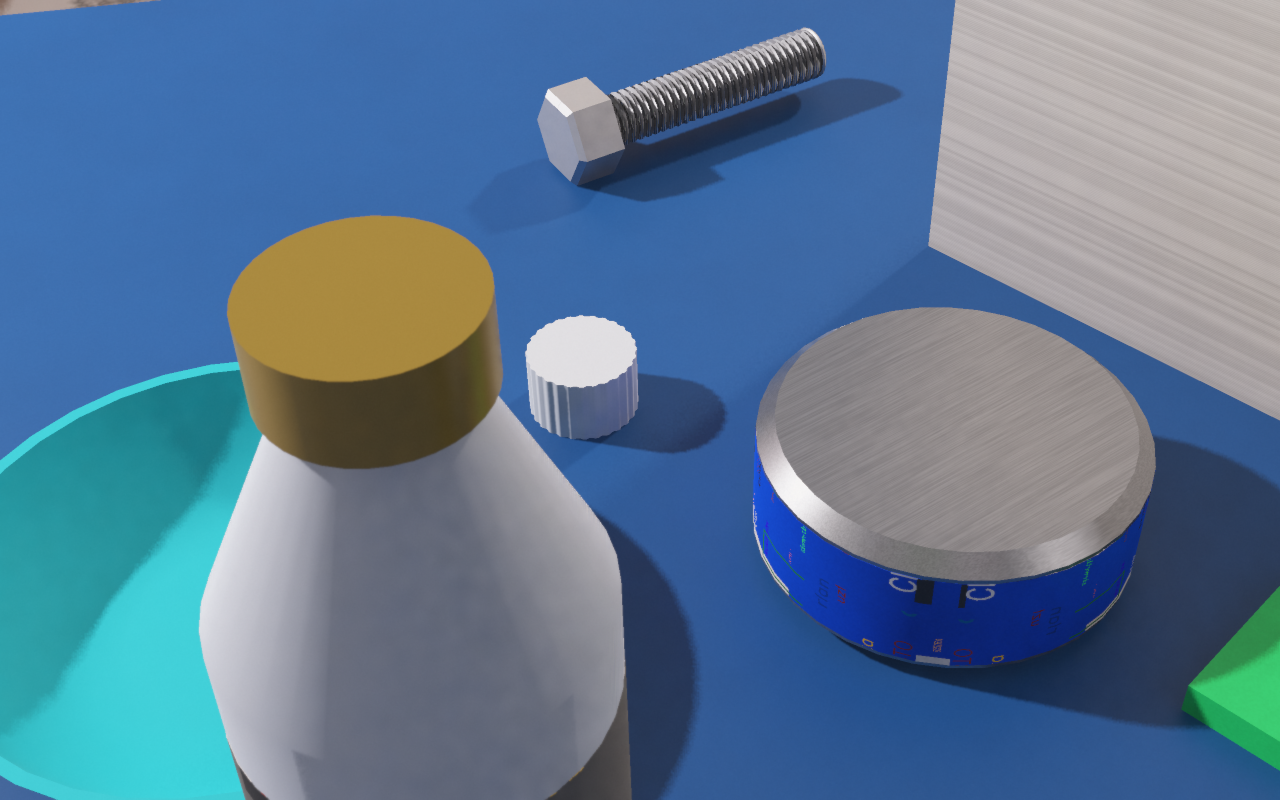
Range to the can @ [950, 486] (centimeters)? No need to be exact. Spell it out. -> thirty-five centimetres
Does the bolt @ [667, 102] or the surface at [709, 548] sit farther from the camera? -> the bolt @ [667, 102]
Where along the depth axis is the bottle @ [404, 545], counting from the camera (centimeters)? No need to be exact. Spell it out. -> twenty centimetres
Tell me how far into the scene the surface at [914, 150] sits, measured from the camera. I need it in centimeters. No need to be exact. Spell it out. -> fifty-one centimetres
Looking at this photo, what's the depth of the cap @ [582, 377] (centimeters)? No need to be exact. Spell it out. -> forty-one centimetres
